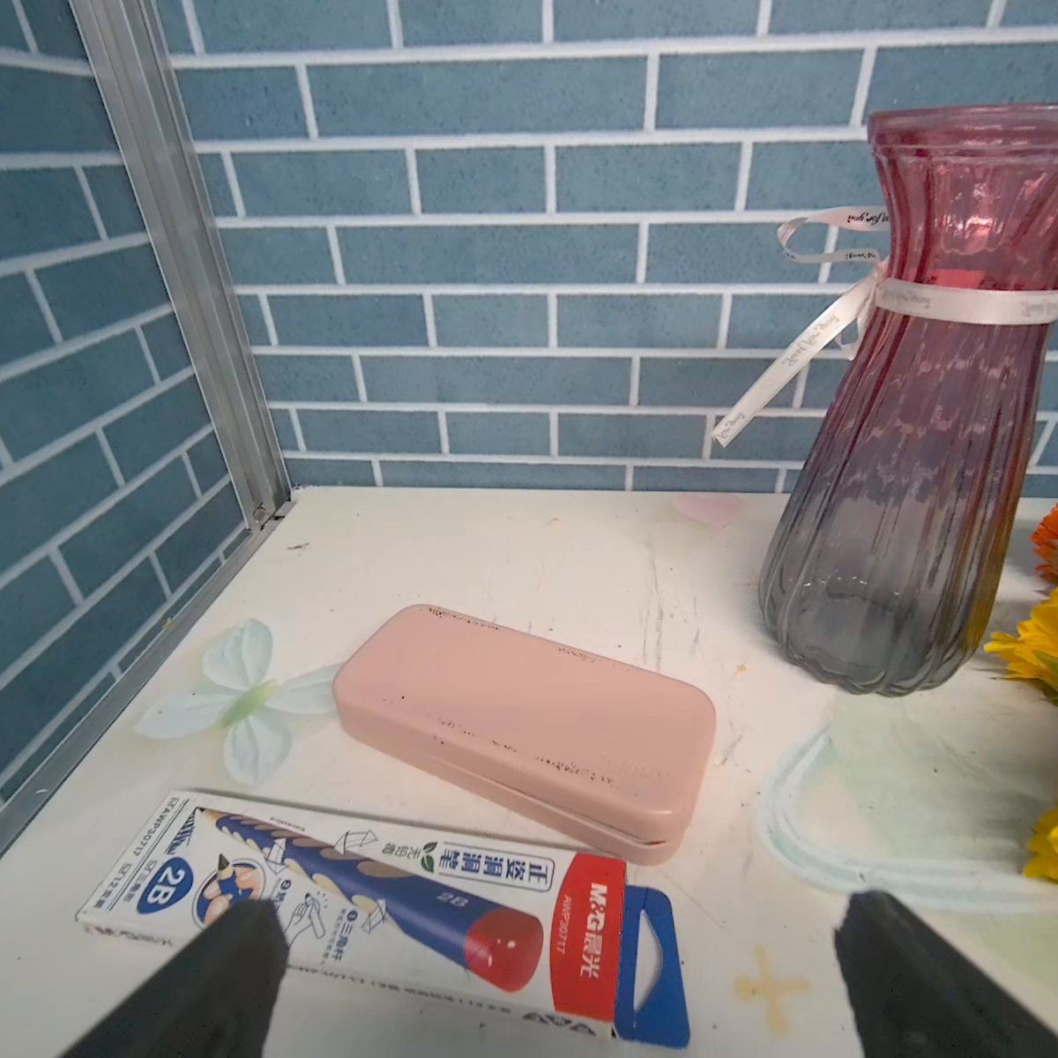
### how wide would u say the pink case at pixel <575, 736> is
A. 0.7 cm B. 1.5 cm C. 3.3 cm D. 7.1 cm
D

### If you measured straight from the pink case at pixel <575, 736> to the plum-purple vase at pixel <1010, 185> with a ruler, what would you get?
A. 5.1 cm B. 22.1 cm C. 8.3 cm D. 13.5 cm
B

### Measure the pink case at pixel <575, 736> for me, longest side.
A. 93.5 cm B. 28.8 cm C. 15.9 cm D. 51.9 cm
C

### At what distance from the camera does the pink case at pixel <575, 736> appear?
A. 93.8 cm B. 187.9 cm C. 46.9 cm D. 23.4 cm
D

### How far is the plum-purple vase at pixel <1010, 185> from me, looking through this camera?
A. 34.2 cm B. 17.7 cm
B

